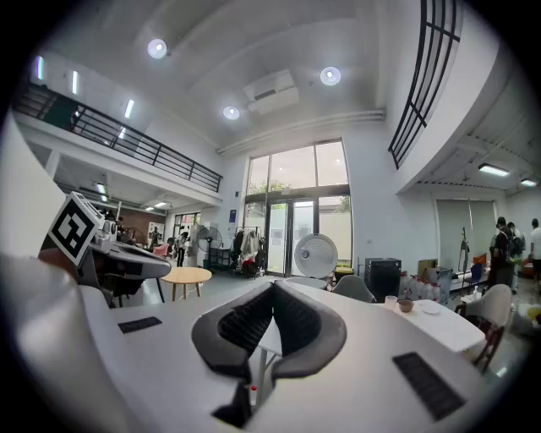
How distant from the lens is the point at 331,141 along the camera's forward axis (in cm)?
515.2

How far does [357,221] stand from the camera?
4.03 metres

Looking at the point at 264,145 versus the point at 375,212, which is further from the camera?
the point at 264,145

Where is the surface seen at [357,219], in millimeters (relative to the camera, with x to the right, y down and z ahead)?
(2994, -3, 4017)

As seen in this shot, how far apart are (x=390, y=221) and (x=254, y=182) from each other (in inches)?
246.60

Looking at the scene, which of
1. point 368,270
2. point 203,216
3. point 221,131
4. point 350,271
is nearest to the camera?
point 368,270

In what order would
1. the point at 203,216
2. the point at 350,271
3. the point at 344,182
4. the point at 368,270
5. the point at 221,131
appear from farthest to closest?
the point at 203,216 > the point at 221,131 > the point at 344,182 > the point at 350,271 > the point at 368,270

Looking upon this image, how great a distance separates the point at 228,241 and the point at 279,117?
649.6 cm

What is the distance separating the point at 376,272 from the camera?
98.78 inches

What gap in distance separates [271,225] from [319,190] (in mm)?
2576

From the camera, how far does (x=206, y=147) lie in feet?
20.63

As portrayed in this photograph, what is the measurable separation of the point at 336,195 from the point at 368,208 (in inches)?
52.92

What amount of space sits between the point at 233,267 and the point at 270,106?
7.40m

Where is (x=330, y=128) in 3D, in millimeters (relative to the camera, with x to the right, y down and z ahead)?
(2626, -4146, 4837)

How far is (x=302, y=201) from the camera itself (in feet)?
17.76

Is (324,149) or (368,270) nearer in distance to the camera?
(368,270)

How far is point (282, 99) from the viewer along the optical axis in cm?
418.5

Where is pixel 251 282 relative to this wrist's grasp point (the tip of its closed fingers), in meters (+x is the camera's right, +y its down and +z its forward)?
(-0.764, 2.318, 4.405)

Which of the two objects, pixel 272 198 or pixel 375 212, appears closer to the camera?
pixel 375 212

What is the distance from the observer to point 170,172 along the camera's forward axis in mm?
4558

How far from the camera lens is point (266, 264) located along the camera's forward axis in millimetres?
5678

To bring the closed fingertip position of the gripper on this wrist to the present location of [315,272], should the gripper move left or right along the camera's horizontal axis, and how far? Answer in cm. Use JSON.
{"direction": "right", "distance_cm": 35.5}

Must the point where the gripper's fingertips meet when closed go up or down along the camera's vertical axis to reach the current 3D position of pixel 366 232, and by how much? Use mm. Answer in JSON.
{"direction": "down", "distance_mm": 377}

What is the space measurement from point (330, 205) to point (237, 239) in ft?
13.90

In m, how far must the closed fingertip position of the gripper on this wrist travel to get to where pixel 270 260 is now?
5.84

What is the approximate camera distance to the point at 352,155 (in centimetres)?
439.2

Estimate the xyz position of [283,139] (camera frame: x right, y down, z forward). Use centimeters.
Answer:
(57.8, -401.1, 588.0)
